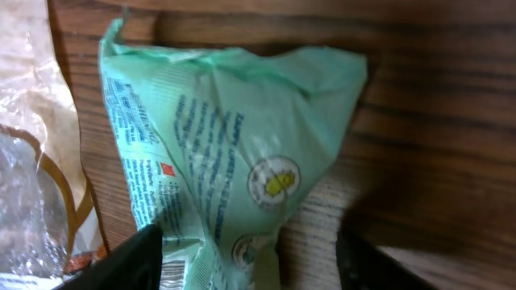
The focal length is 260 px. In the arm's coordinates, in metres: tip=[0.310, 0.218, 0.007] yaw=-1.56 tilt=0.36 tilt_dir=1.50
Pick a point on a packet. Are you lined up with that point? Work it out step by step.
Packet: pixel (51, 238)
Where the gripper would land: (255, 239)
Error right in the picture ≈ -0.123 m
Error up in the picture ≈ -0.040 m
Picture right, in the arm's axes = (cos(yaw), sin(yaw)) = (cos(-1.56), sin(-1.56)) = (0.011, -1.000)
Picture up, in the arm's axes = (-sin(yaw), cos(yaw)) = (1.000, 0.011)
Move = error right · picture right + error up · picture up = -0.123 · (0.011, -1.000) + (-0.040) · (1.000, 0.011) = (-0.041, 0.123) m
New position = tip + move = (0.310, 0.218) + (-0.041, 0.123) = (0.269, 0.341) m
Length of the move = √((-0.041)² + 0.123²) = 0.130 m
Lined up (within 0.02 m)? 0.130 ≥ 0.02, so no
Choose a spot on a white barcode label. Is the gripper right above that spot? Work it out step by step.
White barcode label: pixel (172, 268)
Where the gripper would land: (255, 239)
Error right in the picture ≈ -0.034 m
Error up in the picture ≈ -0.022 m
Picture right, in the arm's axes = (cos(yaw), sin(yaw)) = (cos(-1.56), sin(-1.56)) = (0.011, -1.000)
Picture up, in the arm's axes = (-sin(yaw), cos(yaw)) = (1.000, 0.011)
Move = error right · picture right + error up · picture up = -0.034 · (0.011, -1.000) + (-0.022) · (1.000, 0.011) = (-0.022, 0.034) m
New position = tip + move = (0.310, 0.218) + (-0.022, 0.034) = (0.288, 0.252) m
Length of the move = √((-0.022)² + 0.034²) = 0.040 m
Lined up (within 0.02 m)? 0.040 ≥ 0.02, so no
